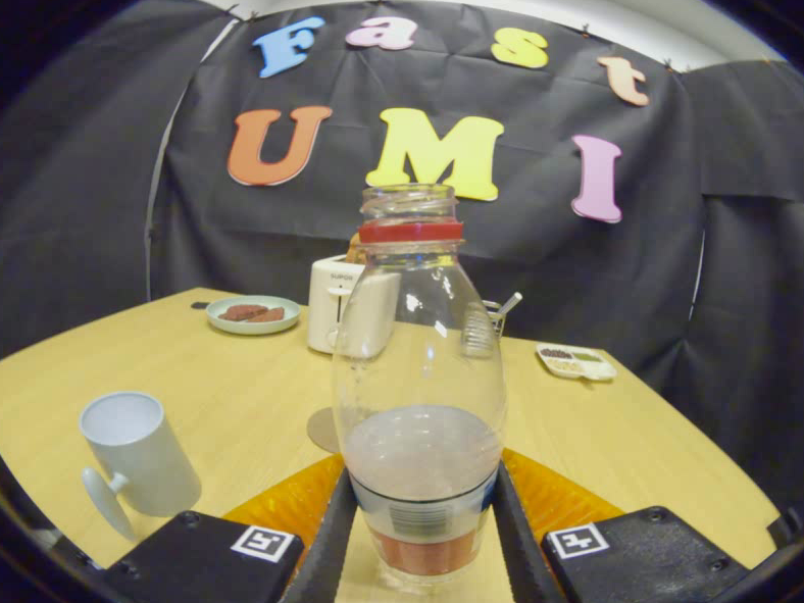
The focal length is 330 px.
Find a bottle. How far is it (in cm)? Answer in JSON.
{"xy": [417, 355], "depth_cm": 9.5}
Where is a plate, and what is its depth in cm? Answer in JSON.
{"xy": [236, 327], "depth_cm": 50.5}
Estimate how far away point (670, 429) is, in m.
0.366
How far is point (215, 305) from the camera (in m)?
0.594
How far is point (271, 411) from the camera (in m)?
0.317
